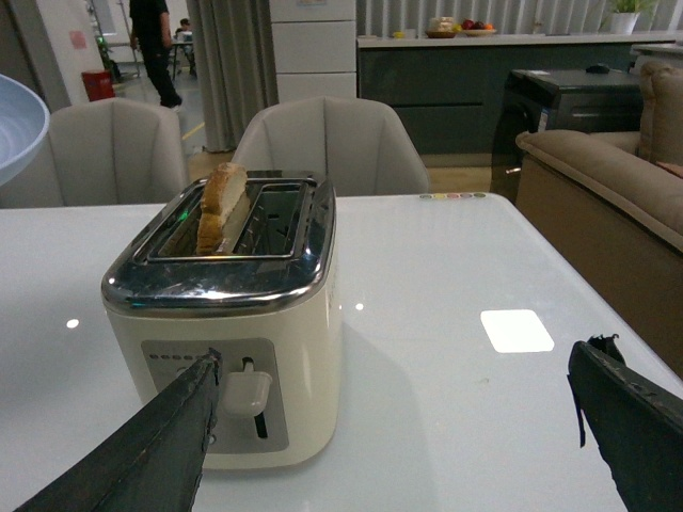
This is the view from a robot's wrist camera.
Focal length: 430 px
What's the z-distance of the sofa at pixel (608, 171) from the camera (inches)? 47.3 inches
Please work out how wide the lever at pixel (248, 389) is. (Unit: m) 0.026 meters
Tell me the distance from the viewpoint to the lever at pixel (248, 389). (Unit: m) 0.253 meters
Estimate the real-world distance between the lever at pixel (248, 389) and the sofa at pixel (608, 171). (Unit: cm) 129.5 centimeters
